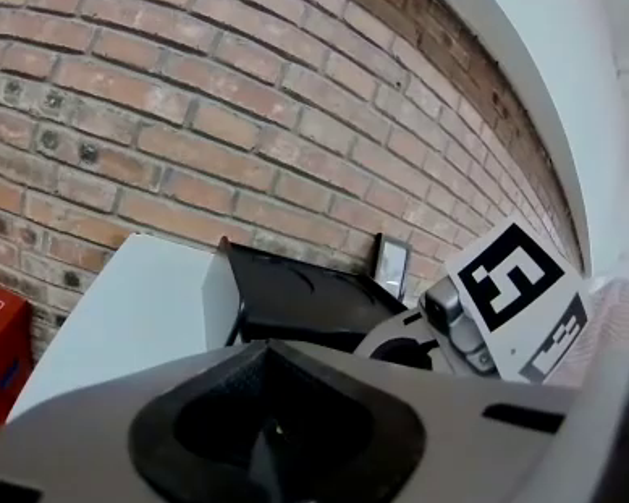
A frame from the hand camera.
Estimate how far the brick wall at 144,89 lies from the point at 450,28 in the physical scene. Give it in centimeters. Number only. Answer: 68
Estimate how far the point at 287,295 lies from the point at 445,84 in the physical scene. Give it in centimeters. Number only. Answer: 59
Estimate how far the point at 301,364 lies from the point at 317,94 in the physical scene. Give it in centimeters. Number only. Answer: 42
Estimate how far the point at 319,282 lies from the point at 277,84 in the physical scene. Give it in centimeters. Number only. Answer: 31
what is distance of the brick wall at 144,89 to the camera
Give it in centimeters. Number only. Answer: 25
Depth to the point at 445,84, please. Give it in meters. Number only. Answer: 0.47
